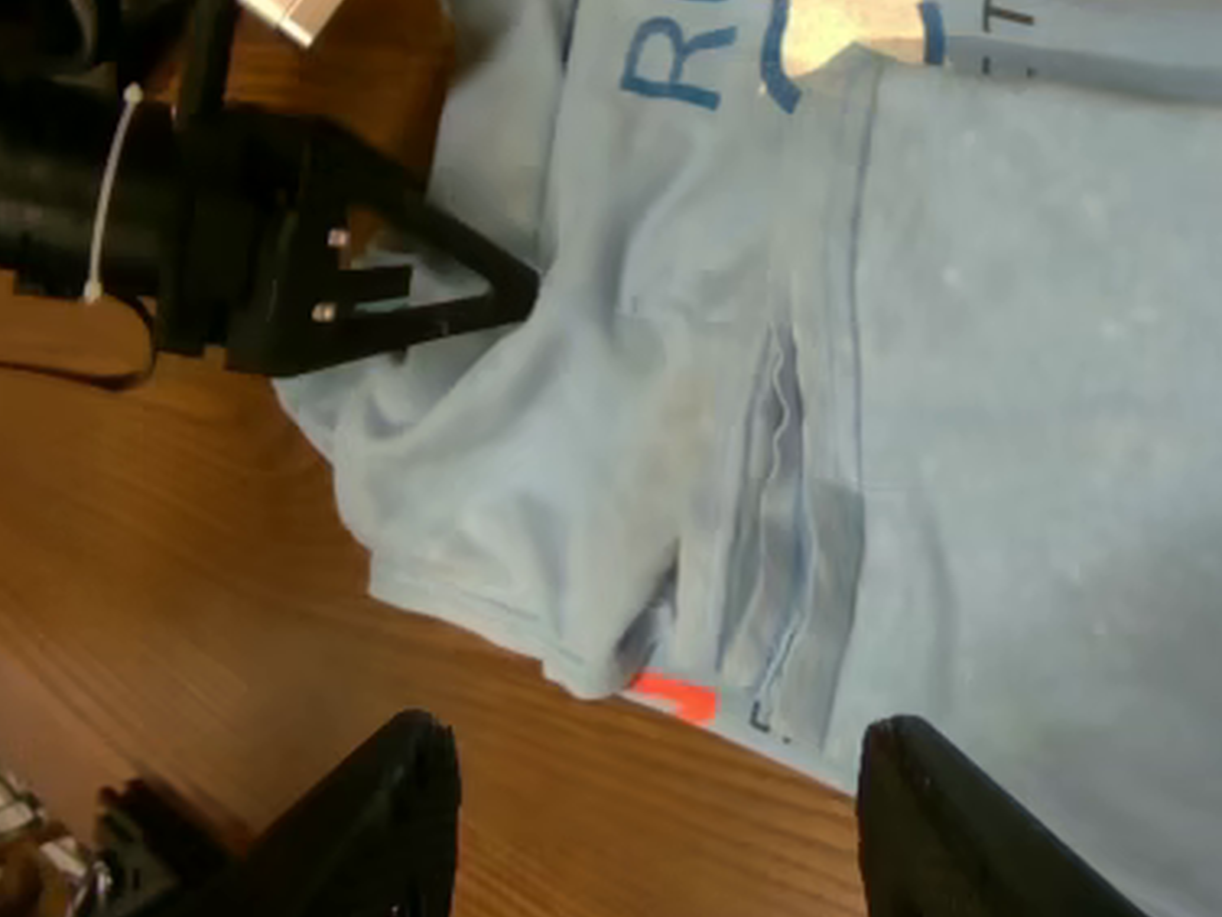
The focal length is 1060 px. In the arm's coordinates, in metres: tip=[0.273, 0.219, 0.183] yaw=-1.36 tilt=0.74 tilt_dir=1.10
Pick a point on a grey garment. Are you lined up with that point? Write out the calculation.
Grey garment: pixel (1087, 401)
Spot straight below the gripper: (1126, 537)
Gap right in the picture ≈ -0.008 m
Gap up in the picture ≈ 0.032 m
Picture right, in the arm's axes = (cos(yaw), sin(yaw)) = (cos(-1.36), sin(-1.36)) = (0.209, -0.978)
Picture up, in the arm's axes = (-sin(yaw), cos(yaw)) = (0.978, 0.209)
Move = gap right × picture right + gap up × picture up = -0.008 × (0.209, -0.978) + 0.032 × (0.978, 0.209) = (0.030, 0.015) m
New position = tip + move = (0.273, 0.219) + (0.030, 0.015) = (0.303, 0.234) m
Distance to move = √(0.030² + 0.015²) = 0.034 m
Lined up (within 0.02 m)? 0.034 ≥ 0.02, so no
